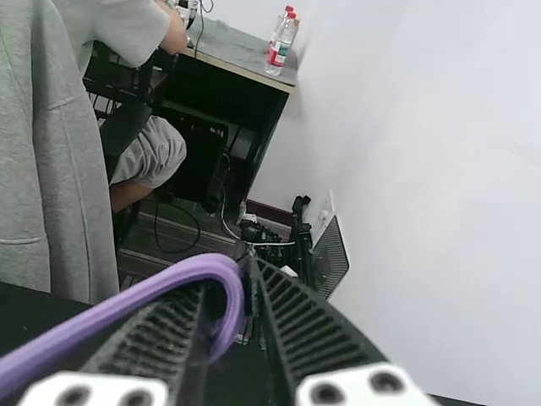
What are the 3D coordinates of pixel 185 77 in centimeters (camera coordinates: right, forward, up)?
(-37.8, 158.7, 52.3)

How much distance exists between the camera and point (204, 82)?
1.593 m

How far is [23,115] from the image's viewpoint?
19.31 inches

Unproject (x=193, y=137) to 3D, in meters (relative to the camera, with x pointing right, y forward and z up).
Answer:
(-0.352, 1.606, 0.278)

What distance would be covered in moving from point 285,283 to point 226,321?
21mm

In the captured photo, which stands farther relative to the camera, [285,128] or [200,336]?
[285,128]

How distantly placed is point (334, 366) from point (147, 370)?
0.041m

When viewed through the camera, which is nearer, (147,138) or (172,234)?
(147,138)

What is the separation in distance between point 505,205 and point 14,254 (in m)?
0.732

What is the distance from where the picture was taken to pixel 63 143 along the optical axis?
54.9 cm

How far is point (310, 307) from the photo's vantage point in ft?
0.337

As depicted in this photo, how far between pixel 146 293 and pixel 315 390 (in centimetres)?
5.2

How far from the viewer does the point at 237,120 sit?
169.5 centimetres

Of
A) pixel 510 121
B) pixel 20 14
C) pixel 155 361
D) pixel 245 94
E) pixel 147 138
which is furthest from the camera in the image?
pixel 245 94

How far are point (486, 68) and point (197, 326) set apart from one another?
0.802 meters

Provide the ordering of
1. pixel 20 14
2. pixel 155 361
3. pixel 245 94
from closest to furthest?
pixel 155 361 → pixel 20 14 → pixel 245 94

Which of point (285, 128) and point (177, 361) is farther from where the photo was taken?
point (285, 128)

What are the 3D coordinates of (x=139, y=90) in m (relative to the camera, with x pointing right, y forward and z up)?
(-0.419, 1.172, 0.347)

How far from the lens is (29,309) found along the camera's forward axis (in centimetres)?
33.8

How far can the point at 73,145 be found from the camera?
564 millimetres

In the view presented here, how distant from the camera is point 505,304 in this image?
0.548 metres

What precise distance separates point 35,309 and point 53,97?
30.4 cm

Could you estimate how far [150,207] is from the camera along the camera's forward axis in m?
1.671
